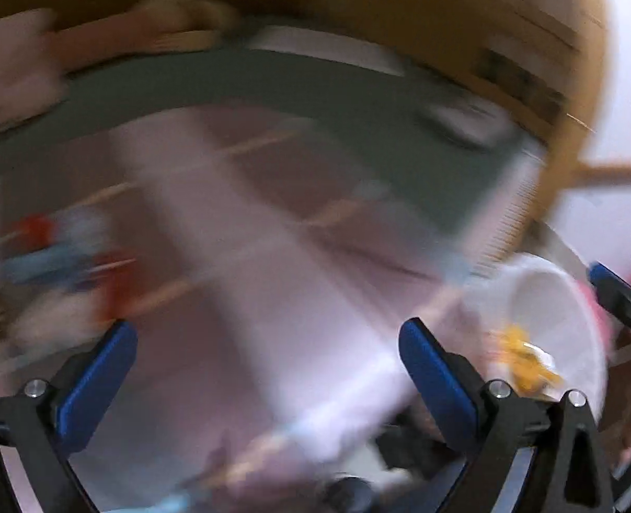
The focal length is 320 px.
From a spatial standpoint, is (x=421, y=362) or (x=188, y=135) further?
(x=188, y=135)

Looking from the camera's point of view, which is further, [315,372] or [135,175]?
[135,175]

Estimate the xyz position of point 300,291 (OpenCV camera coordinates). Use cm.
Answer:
(-1.7, 4.1, 37.8)

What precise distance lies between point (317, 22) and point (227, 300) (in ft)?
5.172

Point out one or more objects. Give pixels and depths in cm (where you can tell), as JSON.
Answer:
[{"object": "white trash bag", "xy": [557, 314]}, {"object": "orange snack bag", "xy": [520, 361]}, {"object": "pink blanket", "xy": [259, 272], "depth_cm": 38.1}, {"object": "wooden bed frame post", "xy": [577, 104]}]

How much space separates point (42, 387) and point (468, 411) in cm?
11.1

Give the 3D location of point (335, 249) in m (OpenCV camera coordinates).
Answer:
(0.027, -0.009, 0.428)

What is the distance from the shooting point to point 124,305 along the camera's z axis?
0.932 feet

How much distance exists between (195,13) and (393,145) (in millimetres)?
815

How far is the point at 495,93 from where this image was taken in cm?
99.8

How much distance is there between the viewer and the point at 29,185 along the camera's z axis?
0.371 meters

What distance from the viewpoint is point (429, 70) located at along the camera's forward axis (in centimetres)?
113.6

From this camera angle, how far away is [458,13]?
0.912 metres

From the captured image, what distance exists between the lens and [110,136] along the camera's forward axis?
19.02 inches

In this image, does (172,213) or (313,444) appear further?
(172,213)

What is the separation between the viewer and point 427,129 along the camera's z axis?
2.429 ft

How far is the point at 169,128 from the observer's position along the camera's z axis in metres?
0.528

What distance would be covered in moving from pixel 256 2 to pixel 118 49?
879 millimetres
